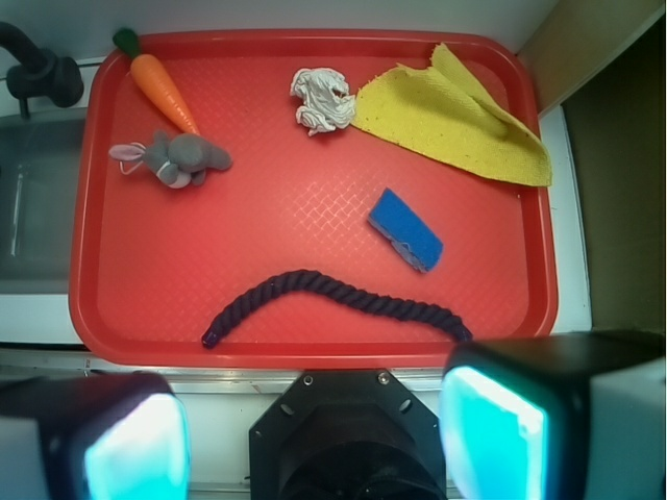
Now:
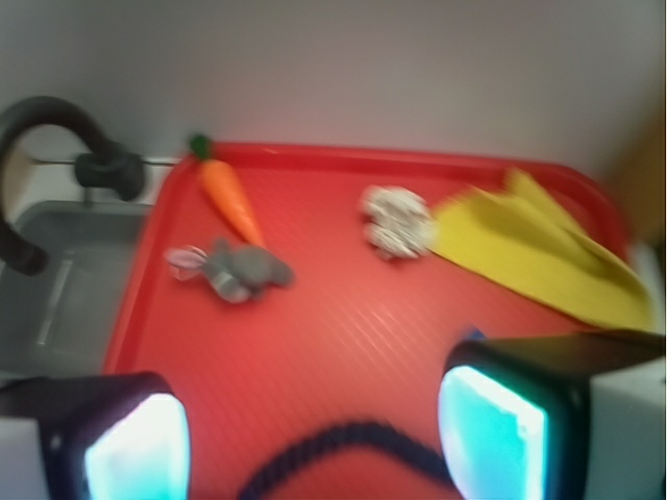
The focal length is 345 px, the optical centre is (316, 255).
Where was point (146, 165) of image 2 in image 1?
[79, 68]
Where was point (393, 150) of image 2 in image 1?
[315, 29]
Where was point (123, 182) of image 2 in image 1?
[55, 88]
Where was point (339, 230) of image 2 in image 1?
[268, 113]
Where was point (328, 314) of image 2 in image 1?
[263, 190]
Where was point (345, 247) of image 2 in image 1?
[274, 128]
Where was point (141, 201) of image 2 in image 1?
[78, 105]
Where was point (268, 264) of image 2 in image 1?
[204, 150]
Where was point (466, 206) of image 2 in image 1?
[384, 81]
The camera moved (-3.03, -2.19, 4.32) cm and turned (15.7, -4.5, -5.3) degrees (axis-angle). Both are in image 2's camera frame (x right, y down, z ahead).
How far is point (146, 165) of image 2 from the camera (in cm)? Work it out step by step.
Same point in image 1: (79, 68)
Lens distortion: too large to triangulate
Estimated depth ≈ 33.9 cm
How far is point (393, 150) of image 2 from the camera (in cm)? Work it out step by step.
Same point in image 1: (315, 29)
Lens distortion: too large to triangulate
Estimated depth ≈ 32.3 cm
